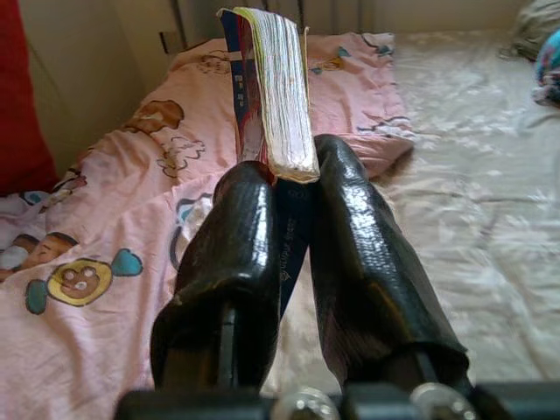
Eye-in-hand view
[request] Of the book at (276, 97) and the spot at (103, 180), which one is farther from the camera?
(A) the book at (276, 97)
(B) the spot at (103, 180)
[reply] B
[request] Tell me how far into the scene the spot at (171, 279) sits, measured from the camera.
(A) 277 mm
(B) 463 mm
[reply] B
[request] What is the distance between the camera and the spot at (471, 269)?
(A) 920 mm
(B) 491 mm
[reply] B
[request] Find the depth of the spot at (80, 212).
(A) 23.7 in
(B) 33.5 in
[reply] A
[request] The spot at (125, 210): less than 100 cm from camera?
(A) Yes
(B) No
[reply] A
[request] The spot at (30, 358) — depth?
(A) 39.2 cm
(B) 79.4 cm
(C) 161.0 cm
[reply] A
